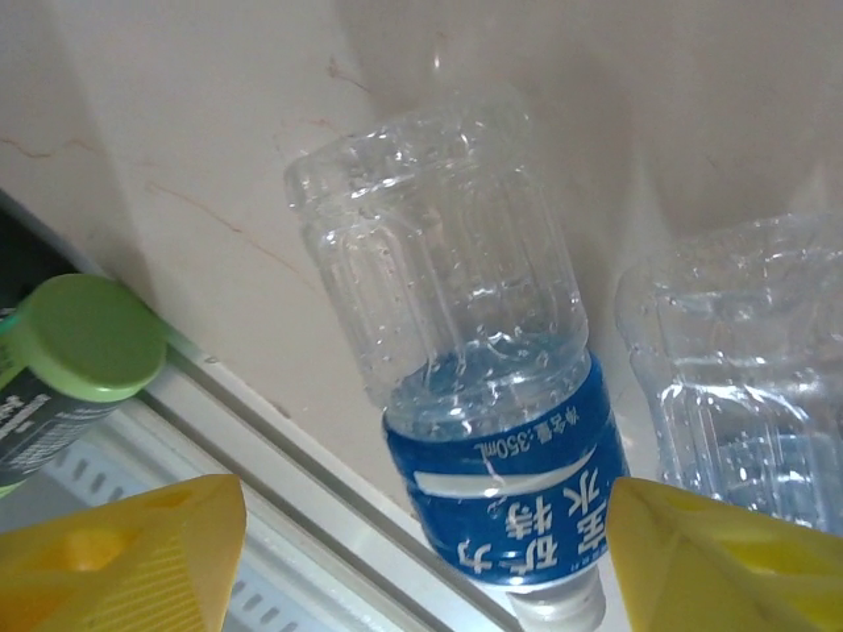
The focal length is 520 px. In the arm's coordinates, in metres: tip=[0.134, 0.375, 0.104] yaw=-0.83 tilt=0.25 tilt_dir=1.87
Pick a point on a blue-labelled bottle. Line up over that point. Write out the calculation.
Blue-labelled bottle: pixel (524, 493)
Going straight down, the gripper lands at: (454, 415)
Offset right in the image ≈ 0.018 m
Offset up in the image ≈ -0.018 m
Image right, in the arm's axes = (cos(yaw), sin(yaw)) = (cos(-0.83), sin(-0.83)) = (0.675, -0.738)
Image up, in the arm's axes = (-sin(yaw), cos(yaw)) = (0.738, 0.675)
Move = offset right × image right + offset up × image up = 0.018 × (0.675, -0.738) + (-0.018) × (0.738, 0.675) = (-0.001, -0.025) m
Goal = tip + move = (0.134, 0.375) + (-0.001, -0.025) = (0.133, 0.350) m
Length of the move = √((-0.001)² + (-0.025)²) = 0.025 m
Already lined up (within 0.02 m)? 0.025 ≥ 0.02, so no
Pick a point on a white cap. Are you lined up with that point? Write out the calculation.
White cap: pixel (569, 606)
Going straight down, the gripper lands at: (454, 415)
Offset right in the image ≈ 0.034 m
Offset up in the image ≈ -0.071 m
Image right, in the arm's axes = (cos(yaw), sin(yaw)) = (cos(-0.83), sin(-0.83)) = (0.675, -0.738)
Image up, in the arm's axes = (-sin(yaw), cos(yaw)) = (0.738, 0.675)
Move = offset right × image right + offset up × image up = 0.034 × (0.675, -0.738) + (-0.071) × (0.738, 0.675) = (-0.029, -0.073) m
Goal = tip + move = (0.134, 0.375) + (-0.029, -0.073) = (0.105, 0.302) m
Length of the move = √((-0.029)² + (-0.073)²) = 0.079 m
Lined up (within 0.02 m)? 0.079 ≥ 0.02, so no
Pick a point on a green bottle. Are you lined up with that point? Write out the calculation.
Green bottle: pixel (83, 345)
Going straight down, the gripper lands at: (454, 415)
Offset right in the image ≈ -0.132 m
Offset up in the image ≈ -0.008 m (measured in the arm's xy plane; from this camera angle, the point appears above the landing spot)
Image right, in the arm's axes = (cos(yaw), sin(yaw)) = (cos(-0.83), sin(-0.83)) = (0.675, -0.738)
Image up, in the arm's axes = (-sin(yaw), cos(yaw)) = (0.738, 0.675)
Move = offset right × image right + offset up × image up = -0.132 × (0.675, -0.738) + (-0.008) × (0.738, 0.675) = (-0.095, 0.092) m
Goal = tip + move = (0.134, 0.375) + (-0.095, 0.092) = (0.039, 0.467) m
Length of the move = √((-0.095)² + 0.092²) = 0.132 m
Lined up (within 0.02 m)? 0.132 ≥ 0.02, so no
